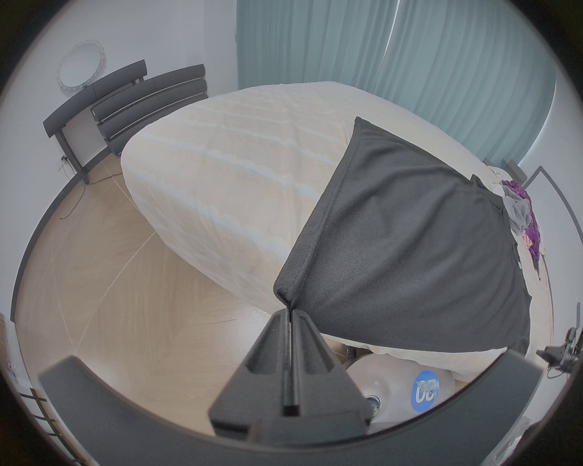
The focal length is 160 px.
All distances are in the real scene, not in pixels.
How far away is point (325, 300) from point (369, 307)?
41 mm

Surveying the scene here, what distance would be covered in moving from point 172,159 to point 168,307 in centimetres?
52.5

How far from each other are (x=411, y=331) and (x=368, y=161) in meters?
0.222

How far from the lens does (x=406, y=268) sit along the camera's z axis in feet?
0.443

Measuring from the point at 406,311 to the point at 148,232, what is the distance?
0.898 m

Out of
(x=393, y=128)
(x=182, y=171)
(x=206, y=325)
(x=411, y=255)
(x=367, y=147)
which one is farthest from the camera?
(x=206, y=325)

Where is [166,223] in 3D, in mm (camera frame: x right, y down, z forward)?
(-252, -20, 267)

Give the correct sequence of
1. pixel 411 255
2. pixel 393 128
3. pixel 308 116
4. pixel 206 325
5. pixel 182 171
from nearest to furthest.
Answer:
pixel 411 255 → pixel 182 171 → pixel 308 116 → pixel 393 128 → pixel 206 325

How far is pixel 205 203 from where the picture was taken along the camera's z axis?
16.6cm

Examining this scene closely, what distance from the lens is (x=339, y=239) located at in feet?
0.478

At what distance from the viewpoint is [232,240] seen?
164 mm

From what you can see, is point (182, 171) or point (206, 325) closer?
point (182, 171)

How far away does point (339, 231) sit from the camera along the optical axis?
0.492 feet

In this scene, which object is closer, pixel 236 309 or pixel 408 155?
pixel 408 155

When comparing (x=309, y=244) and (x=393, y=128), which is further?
(x=393, y=128)

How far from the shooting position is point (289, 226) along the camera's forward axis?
15.3cm

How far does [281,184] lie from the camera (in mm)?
176

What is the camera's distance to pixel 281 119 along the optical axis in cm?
28.0

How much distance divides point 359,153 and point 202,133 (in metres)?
0.268

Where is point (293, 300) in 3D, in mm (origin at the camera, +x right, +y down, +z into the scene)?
(1, 47, 106)

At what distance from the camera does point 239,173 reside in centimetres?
18.0

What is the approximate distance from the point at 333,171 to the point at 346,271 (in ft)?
0.452

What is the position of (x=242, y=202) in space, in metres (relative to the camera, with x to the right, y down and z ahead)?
(-0.052, -0.032, 0.163)
